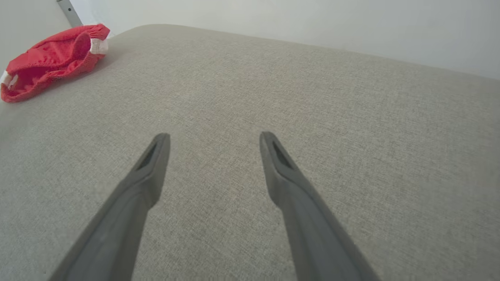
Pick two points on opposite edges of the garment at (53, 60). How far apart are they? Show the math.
Actual size: about 19.1 cm
Opposite edges: (0, 84), (107, 38)
Size in the image = sqrt((107 - 0)^2 + (84 - 38)^2) = 116 px
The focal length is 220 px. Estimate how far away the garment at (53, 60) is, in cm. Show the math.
Distance = focal length * actual size / size in the image = 220 * 19.1 / 116 = 36.2 cm
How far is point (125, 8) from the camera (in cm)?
79.7
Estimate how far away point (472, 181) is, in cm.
14.7
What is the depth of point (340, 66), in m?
0.274
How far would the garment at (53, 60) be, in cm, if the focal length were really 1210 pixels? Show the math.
Distance = focal length * actual size / size in the image = 1210 * 19.1 / 116 = 199.2 cm
